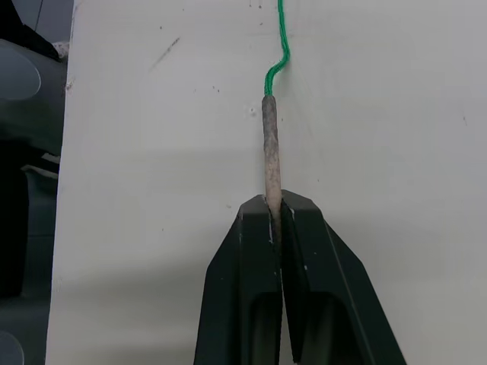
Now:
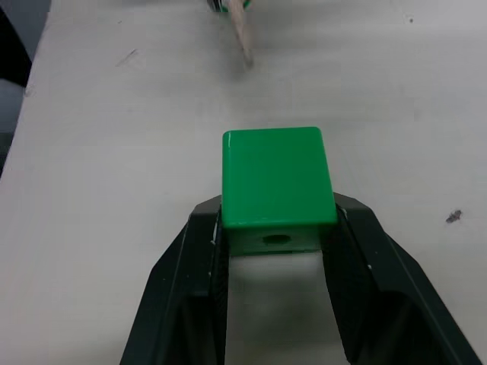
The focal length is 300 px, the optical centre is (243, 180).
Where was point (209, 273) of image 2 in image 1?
on the gripper
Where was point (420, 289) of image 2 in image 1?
on the gripper
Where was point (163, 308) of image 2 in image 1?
on the gripper
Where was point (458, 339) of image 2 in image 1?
on the gripper
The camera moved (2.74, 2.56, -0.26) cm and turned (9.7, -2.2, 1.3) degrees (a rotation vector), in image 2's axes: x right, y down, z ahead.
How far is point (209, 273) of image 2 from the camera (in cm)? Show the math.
In image 1: it moves with the camera, so can't triangulate
Depth by eye ≈ 6.0 cm
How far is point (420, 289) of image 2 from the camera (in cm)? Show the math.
In image 1: it moves with the camera, so can't triangulate
Depth by eye ≈ 5.9 cm
